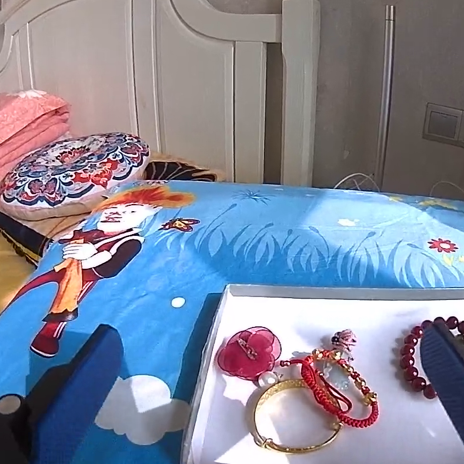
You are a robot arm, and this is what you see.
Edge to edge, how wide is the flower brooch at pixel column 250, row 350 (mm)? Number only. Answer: 46
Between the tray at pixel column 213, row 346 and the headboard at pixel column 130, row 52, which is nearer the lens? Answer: tray
